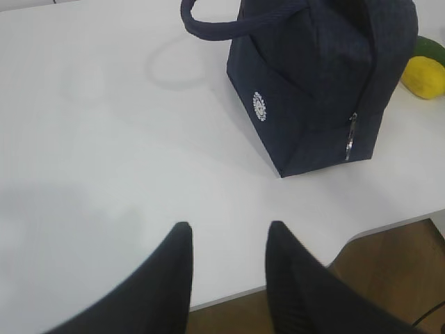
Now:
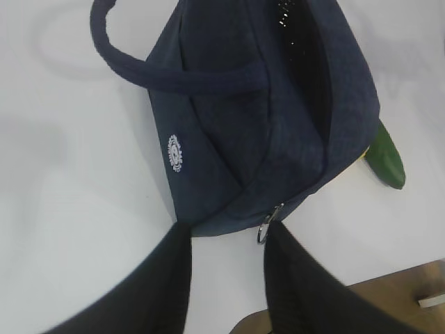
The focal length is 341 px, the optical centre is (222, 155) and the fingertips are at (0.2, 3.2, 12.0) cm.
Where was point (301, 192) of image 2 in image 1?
[364, 91]
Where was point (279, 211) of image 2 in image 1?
[356, 123]
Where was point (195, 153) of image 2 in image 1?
[272, 94]
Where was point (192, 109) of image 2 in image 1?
[262, 59]
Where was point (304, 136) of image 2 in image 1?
[349, 36]
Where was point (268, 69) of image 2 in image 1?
out of view
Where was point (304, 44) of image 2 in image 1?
out of view
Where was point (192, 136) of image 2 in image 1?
[267, 81]
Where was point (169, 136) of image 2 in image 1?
[252, 96]
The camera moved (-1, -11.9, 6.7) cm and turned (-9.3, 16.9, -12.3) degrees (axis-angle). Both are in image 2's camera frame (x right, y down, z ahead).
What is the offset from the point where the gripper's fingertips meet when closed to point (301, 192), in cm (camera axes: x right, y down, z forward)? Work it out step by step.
Match in image 1: (364, 91)
Lens distortion: small
Corrected for the turn = (364, 91) rotated by (9.3, -16.9, 12.3) degrees = (275, 60)
Parallax in y = 60 - 192 = -132 px
Pixels from centre = 60 - 155 = -95 px
Depth = (focal length × move down - pixels from centre × move ahead) / parallax = (341 × (-11.9) - (-95) × 6.7) / (-132) = (-4057.9 - (-636.5)) / (-132) = -3421.4 / (-132) = 25.9 cm
Right of the camera = (x - centre x) × depth / focal length = (301 - 222) × 25.9 / 341 = 6.0 cm
Down from the camera = (y - centre y) × depth / focal length = (192 - 155) × 25.9 / 341 = 2.8 cm
From the fingertips = (right, down, depth) - fingertips = (6.0, 2.8, 25.9) - (0.2, 3.2, 12.0) = (5.8, -0.4, 13.9) cm
Would closing now pinch that exact spot? no
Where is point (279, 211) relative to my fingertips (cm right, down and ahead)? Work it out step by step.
Match in image 1: (356, 123)
Lens distortion: small
Corrected for the turn = (356, 123) rotated by (9.3, -16.9, 12.3) degrees = (261, 88)
Parallax in y = 88 - 211 = -123 px
Pixels from centre = 88 - 155 = -67 px
Depth = (focal length × move down - pixels from centre × move ahead) / parallax = (341 × (-11.9) - (-67) × 6.7) / (-123) = (-4057.9 - (-448.9)) / (-123) = -3609 / (-123) = 29.3 cm
Right of the camera = (x - centre x) × depth / focal length = (279 - 222) × 29.3 / 341 = 4.9 cm
Down from the camera = (y - centre y) × depth / focal length = (211 - 155) × 29.3 / 341 = 4.8 cm
From the fingertips = (right, down, depth) - fingertips = (4.9, 4.8, 29.3) - (0.2, 3.2, 12.0) = (4.7, 1.6, 17.3) cm
Would closing now pinch that exact spot? no
